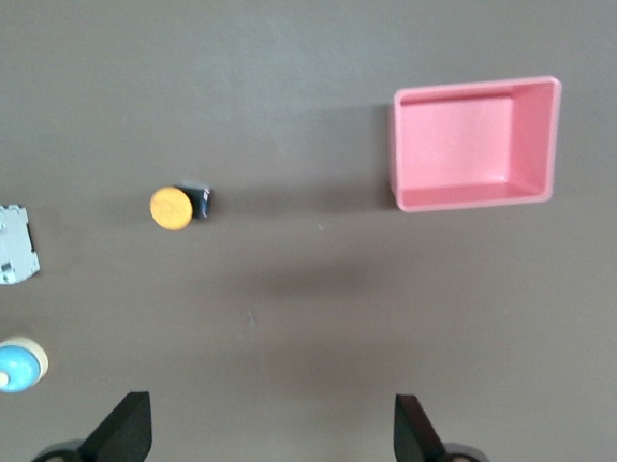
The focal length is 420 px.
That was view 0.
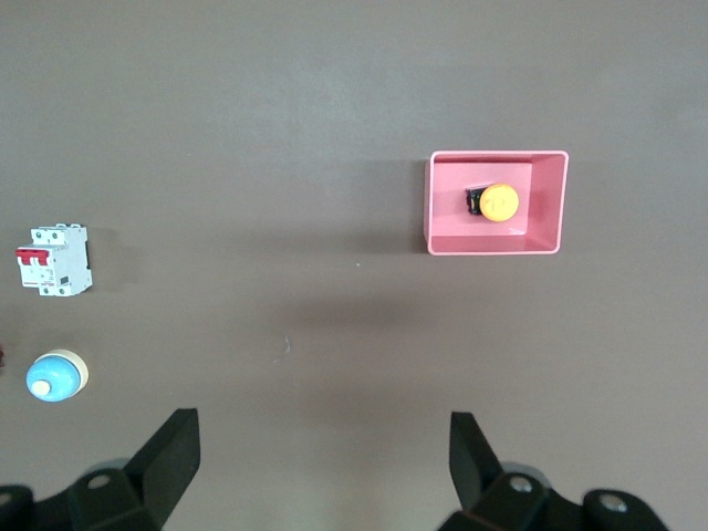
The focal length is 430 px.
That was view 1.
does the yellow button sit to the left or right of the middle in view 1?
right
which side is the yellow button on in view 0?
left
